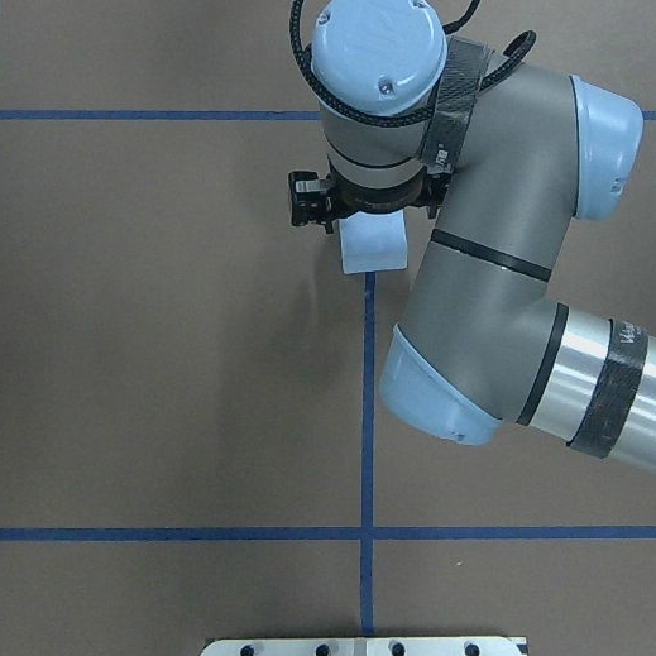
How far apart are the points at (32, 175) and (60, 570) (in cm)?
37.0
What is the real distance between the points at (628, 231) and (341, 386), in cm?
31.3
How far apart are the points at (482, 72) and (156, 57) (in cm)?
52.9
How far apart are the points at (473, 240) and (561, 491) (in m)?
0.367
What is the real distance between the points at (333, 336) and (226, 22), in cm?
36.2
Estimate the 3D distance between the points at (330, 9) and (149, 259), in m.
0.436
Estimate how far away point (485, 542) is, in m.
0.759
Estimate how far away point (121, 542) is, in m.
0.753
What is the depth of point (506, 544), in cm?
75.8
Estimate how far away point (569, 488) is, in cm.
77.2
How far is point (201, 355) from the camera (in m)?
0.815
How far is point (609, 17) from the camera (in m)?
0.943
